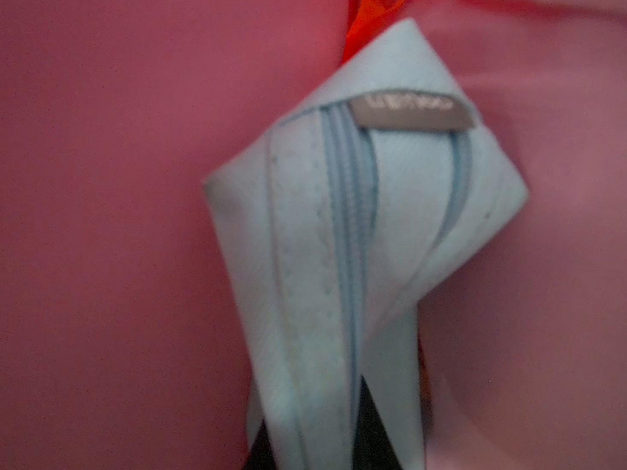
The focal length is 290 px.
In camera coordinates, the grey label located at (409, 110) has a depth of 7 cm.
